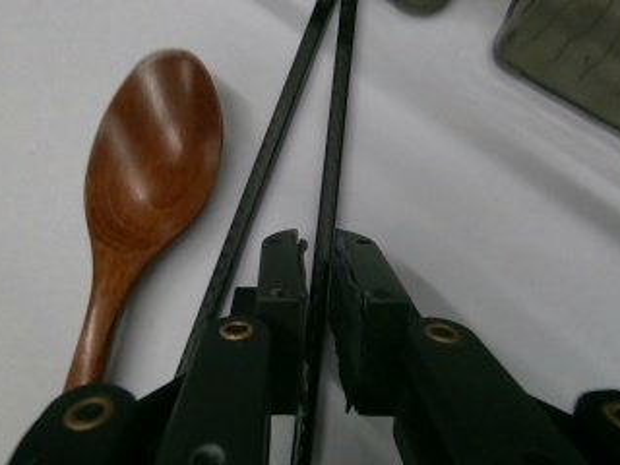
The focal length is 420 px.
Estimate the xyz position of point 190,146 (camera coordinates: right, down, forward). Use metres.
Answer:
(-0.035, -0.025, 0.120)

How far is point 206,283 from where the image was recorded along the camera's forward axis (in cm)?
12.0

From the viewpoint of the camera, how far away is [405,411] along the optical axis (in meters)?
0.07

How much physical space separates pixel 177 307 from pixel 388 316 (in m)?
0.07

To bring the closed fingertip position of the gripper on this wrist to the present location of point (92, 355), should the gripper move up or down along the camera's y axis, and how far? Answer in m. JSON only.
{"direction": "down", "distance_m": 0.025}

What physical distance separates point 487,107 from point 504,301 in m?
0.06

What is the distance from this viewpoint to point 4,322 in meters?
0.12

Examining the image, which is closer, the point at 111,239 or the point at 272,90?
the point at 111,239

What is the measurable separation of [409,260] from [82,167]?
0.11 meters

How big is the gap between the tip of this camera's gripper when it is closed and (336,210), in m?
0.02

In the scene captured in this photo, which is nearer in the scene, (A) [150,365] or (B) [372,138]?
(A) [150,365]

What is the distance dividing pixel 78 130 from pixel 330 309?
0.369ft

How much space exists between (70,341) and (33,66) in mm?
110

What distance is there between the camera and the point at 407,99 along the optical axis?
5.51 inches

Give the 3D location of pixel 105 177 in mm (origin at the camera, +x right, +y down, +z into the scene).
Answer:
(-61, -17, 121)

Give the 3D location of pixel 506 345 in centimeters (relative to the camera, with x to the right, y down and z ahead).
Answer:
(4.9, 2.9, 11.1)

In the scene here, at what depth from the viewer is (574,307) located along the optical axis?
0.373ft

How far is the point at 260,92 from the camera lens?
0.14 metres

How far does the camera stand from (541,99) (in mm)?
138

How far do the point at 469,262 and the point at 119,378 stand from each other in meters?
0.10

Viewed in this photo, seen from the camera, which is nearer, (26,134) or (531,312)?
(531,312)

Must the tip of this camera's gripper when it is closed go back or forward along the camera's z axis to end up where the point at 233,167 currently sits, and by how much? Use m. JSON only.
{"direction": "forward", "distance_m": 0.021}

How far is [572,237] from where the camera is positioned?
12.1 centimetres

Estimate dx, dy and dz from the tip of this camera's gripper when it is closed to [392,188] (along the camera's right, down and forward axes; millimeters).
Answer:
(26, -20, 16)

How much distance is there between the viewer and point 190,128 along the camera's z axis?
121 millimetres
